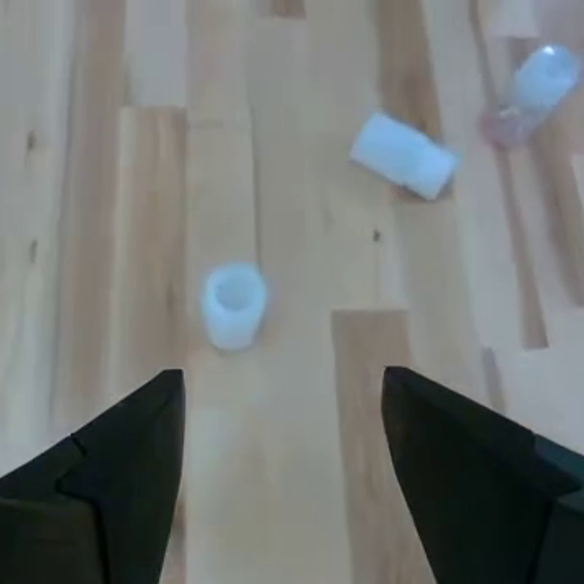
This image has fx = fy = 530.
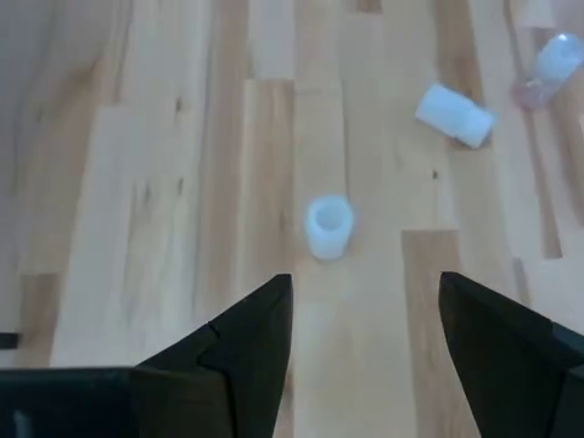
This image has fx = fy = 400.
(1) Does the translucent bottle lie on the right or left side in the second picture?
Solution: right
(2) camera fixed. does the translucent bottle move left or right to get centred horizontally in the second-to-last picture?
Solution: left
